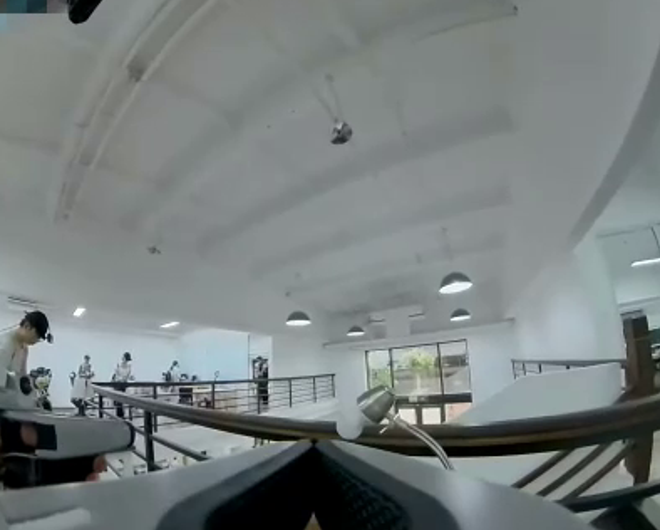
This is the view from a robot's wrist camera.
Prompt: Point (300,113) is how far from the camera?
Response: The camera is separated from point (300,113) by 260 cm.

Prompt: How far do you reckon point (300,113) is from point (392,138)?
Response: Point (392,138) lies at a distance from point (300,113) of about 111 cm.

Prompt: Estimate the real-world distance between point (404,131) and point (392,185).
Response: Point (404,131) and point (392,185) are 90 cm apart.

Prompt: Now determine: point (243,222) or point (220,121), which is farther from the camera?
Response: Of the pair point (243,222) and point (220,121), the one farther out is point (243,222).

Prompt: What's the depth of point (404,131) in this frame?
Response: The distance from the camera to point (404,131) is 287 cm.

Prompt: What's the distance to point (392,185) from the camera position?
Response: The camera sees point (392,185) at a depth of 367 cm.

